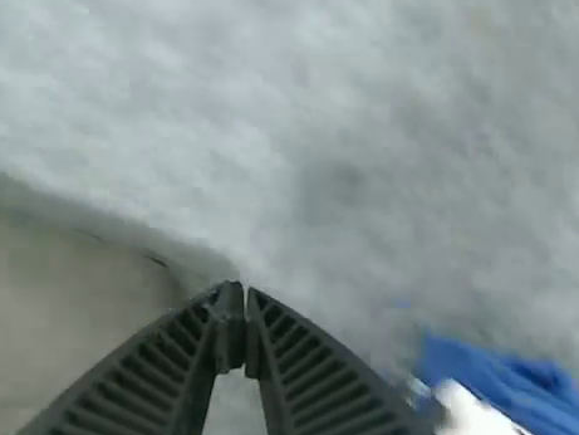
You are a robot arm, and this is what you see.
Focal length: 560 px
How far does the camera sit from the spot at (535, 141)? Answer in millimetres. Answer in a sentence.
The distance from the camera to the spot at (535, 141) is 178 mm.

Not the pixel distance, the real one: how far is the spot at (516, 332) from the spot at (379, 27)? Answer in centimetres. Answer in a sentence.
The actual distance between the spot at (516, 332) and the spot at (379, 27) is close to 10.8 cm.

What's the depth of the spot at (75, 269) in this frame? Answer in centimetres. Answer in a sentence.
The distance between the lens and the spot at (75, 269) is 16.4 cm.

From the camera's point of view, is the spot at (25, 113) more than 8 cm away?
Yep.

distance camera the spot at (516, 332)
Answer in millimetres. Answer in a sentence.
The distance from the camera to the spot at (516, 332) is 189 mm.

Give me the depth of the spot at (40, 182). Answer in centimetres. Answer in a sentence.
The spot at (40, 182) lies at roughly 15.8 cm from the camera.

